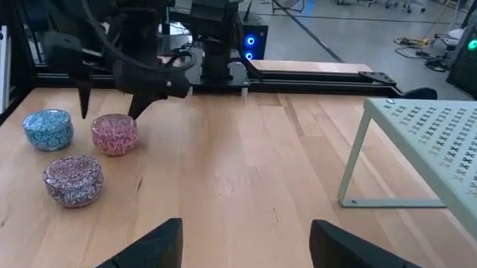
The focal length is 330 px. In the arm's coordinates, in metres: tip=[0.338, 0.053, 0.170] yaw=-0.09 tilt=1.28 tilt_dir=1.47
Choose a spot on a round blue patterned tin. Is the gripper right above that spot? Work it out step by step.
Round blue patterned tin: pixel (48, 129)
Where the gripper would land: below the image
Gap right in the image ≈ -0.238 m
Gap up in the image ≈ 0.308 m
Image right, in the arm's axes = (cos(yaw), sin(yaw)) = (cos(-0.09), sin(-0.09)) = (0.996, -0.090)
Image up, in the arm's axes = (-sin(yaw), cos(yaw)) = (0.090, 0.996)
Move = gap right × image right + gap up × image up = -0.238 × (0.996, -0.090) + 0.308 × (0.090, 0.996) = (-0.209, 0.328) m
Target = tip + move = (0.338, 0.053) + (-0.209, 0.328) = (0.129, 0.381) m
Length of the move = √((-0.209)² + 0.328²) = 0.389 m
Lined up (within 0.02 m)? 0.389 ≥ 0.02, so no
